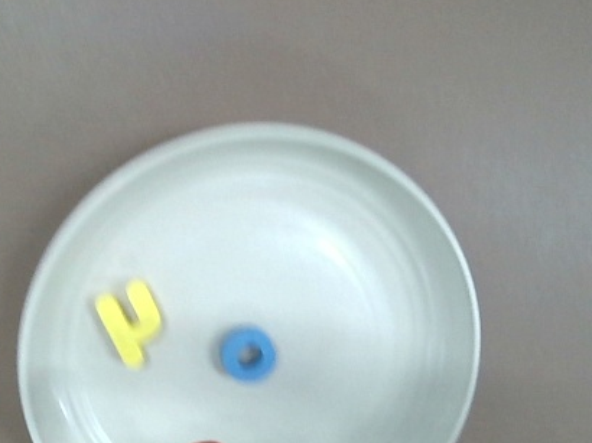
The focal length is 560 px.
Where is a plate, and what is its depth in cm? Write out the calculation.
Position in the image: (301, 329)
Edges: (28, 296), (476, 364)
Size in pixels = √((476 − 28)² + (364 − 296)²) = 453 px
Physical size ≈ 19.5 cm
Depth = focal length × physical size ÷ size in pixels = 560 × 19.5 ÷ 453 = 24.1 cm
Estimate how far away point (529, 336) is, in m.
0.281
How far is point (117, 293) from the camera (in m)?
0.238
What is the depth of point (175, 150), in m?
0.216
